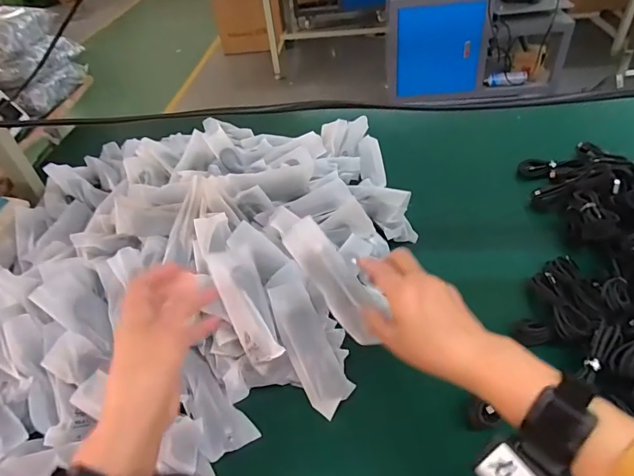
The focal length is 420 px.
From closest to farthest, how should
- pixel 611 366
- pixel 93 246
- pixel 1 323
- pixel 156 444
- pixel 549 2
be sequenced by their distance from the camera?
pixel 156 444, pixel 611 366, pixel 1 323, pixel 93 246, pixel 549 2

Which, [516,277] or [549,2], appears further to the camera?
[549,2]

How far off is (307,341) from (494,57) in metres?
2.11

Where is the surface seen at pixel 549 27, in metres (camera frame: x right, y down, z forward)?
(1.076, -0.976, 1.946)

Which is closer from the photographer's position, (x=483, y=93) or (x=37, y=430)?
(x=37, y=430)

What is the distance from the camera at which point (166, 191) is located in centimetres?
64.9

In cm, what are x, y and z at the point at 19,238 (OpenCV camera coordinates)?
(-46.0, 0.1, 64.8)

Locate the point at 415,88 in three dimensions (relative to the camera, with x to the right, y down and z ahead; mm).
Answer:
(528, -797, 2244)

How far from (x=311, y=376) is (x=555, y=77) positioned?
7.769 feet

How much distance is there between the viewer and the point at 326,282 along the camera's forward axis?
0.44 metres

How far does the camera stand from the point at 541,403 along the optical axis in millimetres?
291

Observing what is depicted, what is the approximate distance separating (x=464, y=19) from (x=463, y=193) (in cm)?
166.8

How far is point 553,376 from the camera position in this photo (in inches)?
11.87

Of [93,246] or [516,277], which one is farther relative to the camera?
[516,277]

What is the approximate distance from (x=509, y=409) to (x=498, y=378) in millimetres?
22

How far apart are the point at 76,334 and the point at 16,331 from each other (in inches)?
3.07

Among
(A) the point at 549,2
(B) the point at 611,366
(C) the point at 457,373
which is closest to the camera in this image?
(C) the point at 457,373

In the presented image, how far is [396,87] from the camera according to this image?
228.5 cm

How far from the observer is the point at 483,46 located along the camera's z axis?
206.2cm

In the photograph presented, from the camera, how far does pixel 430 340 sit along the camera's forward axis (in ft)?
1.10

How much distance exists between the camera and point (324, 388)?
462mm

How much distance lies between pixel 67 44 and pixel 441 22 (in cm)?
167.2

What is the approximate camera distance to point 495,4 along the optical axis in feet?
6.41
